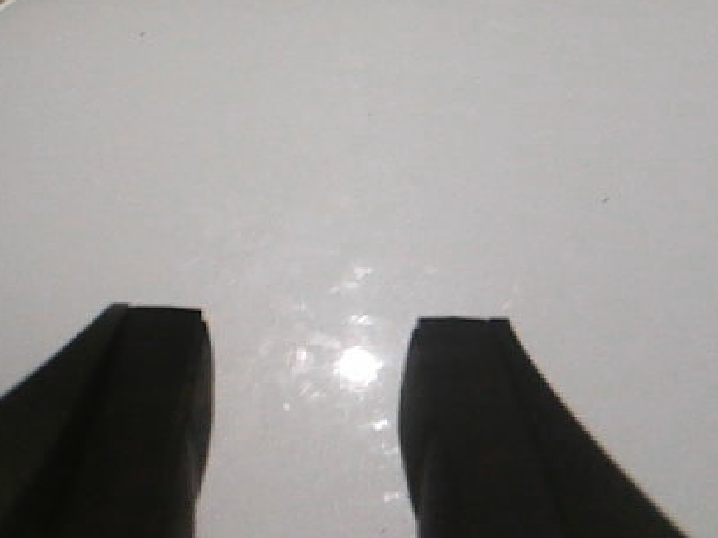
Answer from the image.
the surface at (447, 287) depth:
53.1 cm
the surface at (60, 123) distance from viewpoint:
62.9 cm
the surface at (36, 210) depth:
58.5 cm
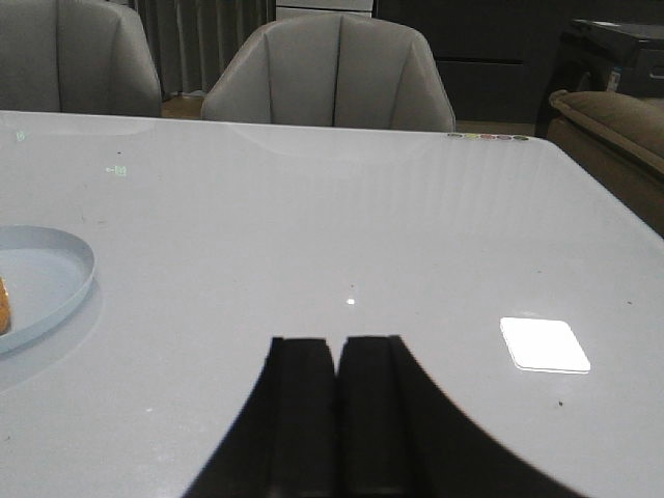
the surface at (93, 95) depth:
113.1 cm
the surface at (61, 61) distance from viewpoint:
114.0 cm
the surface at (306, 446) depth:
7.9 cm
